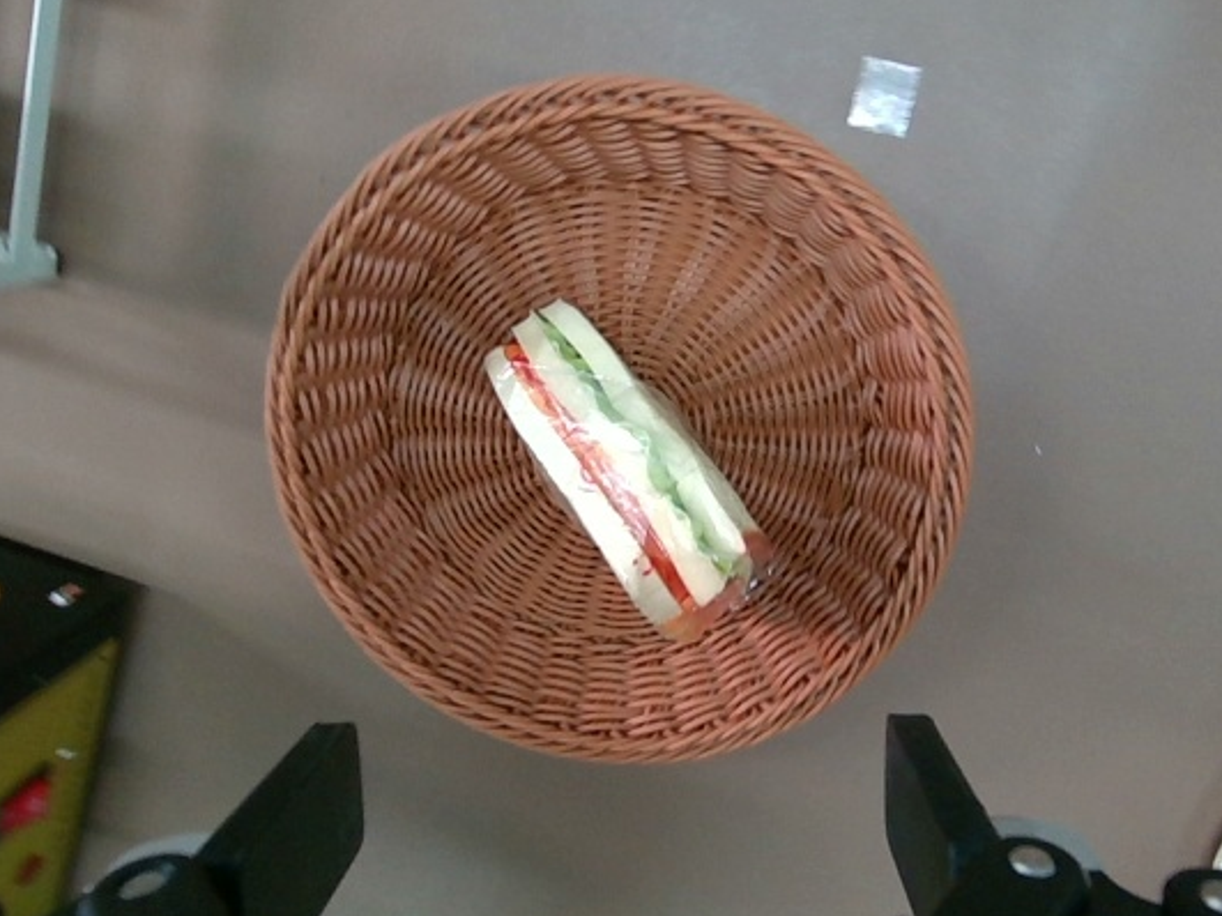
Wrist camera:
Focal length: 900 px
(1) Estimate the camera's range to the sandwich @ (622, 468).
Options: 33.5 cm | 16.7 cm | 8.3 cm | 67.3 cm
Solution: 33.5 cm
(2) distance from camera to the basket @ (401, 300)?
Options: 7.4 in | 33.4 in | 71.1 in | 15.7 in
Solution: 15.7 in
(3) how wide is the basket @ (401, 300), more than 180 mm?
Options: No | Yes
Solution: Yes
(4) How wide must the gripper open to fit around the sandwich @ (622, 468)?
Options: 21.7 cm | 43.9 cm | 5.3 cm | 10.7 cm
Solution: 5.3 cm
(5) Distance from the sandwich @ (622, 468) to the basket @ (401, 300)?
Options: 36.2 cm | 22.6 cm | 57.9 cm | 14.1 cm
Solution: 14.1 cm
